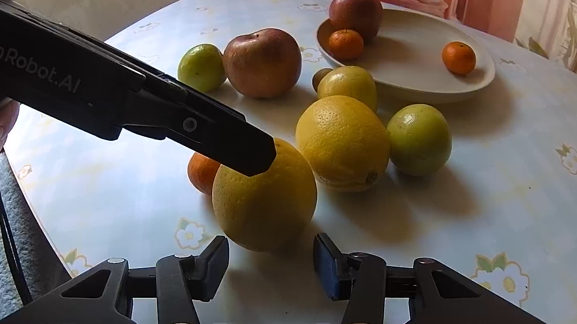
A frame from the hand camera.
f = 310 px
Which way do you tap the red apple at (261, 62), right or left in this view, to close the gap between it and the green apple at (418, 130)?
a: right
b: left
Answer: a: right
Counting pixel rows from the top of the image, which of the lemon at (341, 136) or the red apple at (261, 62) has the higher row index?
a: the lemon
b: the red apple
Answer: a: the lemon
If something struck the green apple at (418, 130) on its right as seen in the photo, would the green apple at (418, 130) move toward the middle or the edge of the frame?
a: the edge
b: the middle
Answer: b: the middle
